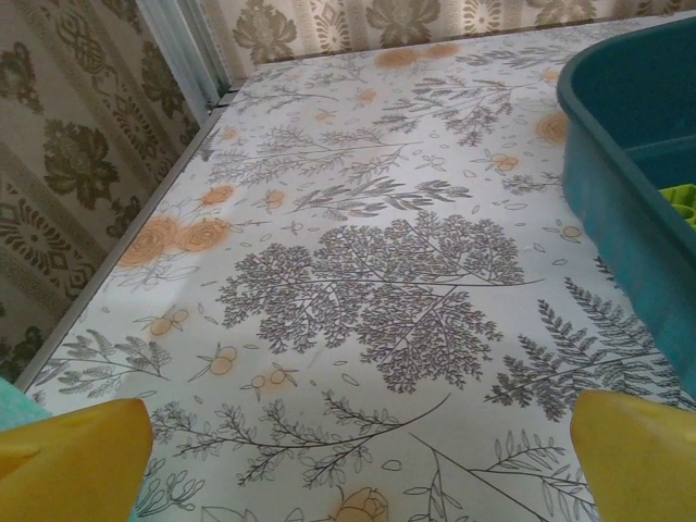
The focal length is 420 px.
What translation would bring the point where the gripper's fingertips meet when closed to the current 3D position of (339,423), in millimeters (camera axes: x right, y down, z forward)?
(-7, 30, 75)

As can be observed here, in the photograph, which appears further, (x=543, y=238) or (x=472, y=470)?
(x=543, y=238)

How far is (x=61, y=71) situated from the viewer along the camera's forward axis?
31.4cm

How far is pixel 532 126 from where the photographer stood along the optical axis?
27.4cm

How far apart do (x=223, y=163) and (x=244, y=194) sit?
0.049m

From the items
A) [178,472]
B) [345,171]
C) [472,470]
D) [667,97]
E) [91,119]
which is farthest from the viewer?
[91,119]

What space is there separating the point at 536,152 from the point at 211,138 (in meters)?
0.250

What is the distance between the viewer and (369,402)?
6.78 inches

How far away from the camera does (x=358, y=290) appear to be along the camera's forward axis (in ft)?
0.696

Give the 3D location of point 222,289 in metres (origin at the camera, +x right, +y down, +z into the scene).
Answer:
(-0.071, 0.015, 0.231)

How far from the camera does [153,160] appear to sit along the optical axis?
0.408 metres

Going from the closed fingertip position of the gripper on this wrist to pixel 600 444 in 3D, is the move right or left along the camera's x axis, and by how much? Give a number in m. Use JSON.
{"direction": "right", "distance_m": 0.048}

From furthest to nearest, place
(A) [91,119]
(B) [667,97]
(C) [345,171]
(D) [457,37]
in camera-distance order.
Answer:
(D) [457,37], (A) [91,119], (C) [345,171], (B) [667,97]

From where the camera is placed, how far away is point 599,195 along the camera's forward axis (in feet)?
0.511

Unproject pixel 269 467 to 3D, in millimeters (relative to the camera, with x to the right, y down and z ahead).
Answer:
(-32, 79, 163)

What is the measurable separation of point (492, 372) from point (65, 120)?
0.346 meters

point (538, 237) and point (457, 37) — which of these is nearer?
point (538, 237)

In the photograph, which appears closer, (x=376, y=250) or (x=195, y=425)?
(x=195, y=425)

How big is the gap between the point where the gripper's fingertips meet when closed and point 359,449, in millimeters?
77

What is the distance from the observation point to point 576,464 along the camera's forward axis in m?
0.143

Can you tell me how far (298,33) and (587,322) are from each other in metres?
0.386

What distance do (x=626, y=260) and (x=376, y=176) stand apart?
0.156 metres

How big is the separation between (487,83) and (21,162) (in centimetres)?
33.8

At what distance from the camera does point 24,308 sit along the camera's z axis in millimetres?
288

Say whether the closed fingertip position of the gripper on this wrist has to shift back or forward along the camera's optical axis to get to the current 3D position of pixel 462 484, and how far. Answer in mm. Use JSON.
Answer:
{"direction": "forward", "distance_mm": 52}

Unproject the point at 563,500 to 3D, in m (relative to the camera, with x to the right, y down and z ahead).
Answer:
(0.069, 0.078, 0.137)

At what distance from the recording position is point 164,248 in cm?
26.5
